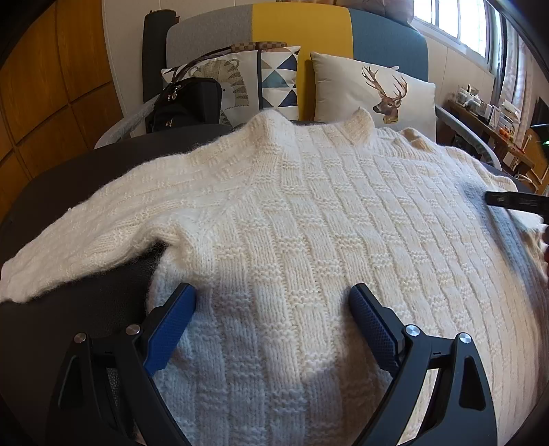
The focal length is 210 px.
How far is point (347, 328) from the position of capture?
8.9 centimetres

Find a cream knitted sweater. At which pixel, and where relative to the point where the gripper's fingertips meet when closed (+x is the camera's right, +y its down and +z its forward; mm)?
(308, 213), offset (25, -45, 4)

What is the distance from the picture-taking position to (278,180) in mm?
156

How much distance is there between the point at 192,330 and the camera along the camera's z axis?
92 millimetres

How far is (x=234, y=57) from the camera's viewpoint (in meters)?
0.527

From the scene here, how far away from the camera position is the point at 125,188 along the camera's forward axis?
156mm

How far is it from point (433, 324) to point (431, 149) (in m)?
0.231

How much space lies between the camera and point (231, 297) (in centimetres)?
9.9

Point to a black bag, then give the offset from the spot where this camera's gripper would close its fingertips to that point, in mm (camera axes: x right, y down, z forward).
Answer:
(187, 102), offset (-255, -418, 393)

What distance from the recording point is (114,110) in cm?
88.8

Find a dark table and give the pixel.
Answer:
(69, 178)

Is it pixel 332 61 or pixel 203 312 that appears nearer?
pixel 203 312

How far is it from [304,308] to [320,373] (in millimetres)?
33

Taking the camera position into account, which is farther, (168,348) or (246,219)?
(246,219)

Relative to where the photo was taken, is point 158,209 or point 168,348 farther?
point 158,209

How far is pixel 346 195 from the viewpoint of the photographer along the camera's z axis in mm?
148

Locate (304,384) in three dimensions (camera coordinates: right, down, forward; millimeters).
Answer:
(15, 69, 74)

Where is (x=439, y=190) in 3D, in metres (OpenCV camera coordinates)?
(0.166, -0.037, 0.156)

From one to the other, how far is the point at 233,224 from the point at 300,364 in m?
0.086

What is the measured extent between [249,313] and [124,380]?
0.214 ft
